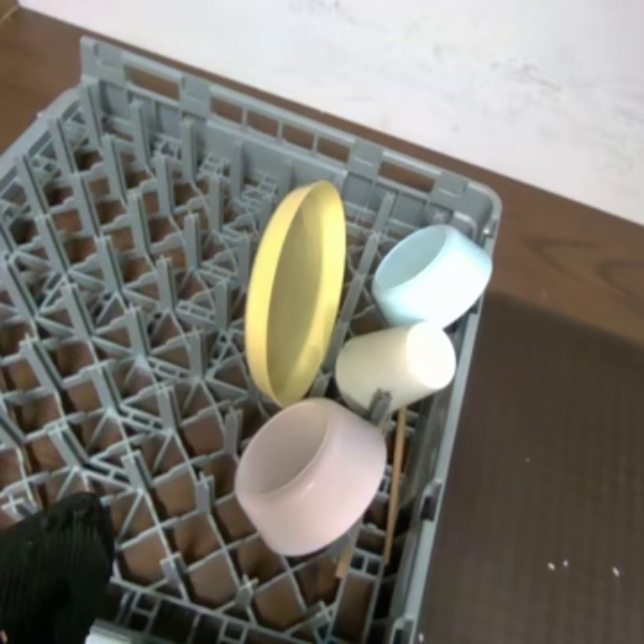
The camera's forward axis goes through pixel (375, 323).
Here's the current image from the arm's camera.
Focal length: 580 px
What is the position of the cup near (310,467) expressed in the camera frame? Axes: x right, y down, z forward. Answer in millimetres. -44, 99, 396
